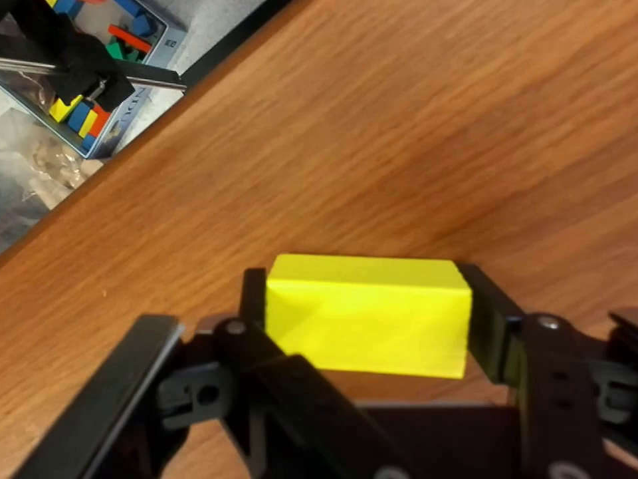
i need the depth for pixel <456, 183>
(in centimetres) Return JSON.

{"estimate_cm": 17.2}

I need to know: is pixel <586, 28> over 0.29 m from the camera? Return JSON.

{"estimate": false}

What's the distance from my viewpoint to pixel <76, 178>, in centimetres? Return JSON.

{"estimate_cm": 98.0}

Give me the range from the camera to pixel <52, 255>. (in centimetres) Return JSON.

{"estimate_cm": 20.5}

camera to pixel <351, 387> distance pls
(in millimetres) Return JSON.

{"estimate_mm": 200}

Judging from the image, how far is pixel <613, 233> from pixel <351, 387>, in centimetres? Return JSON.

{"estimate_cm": 10.9}

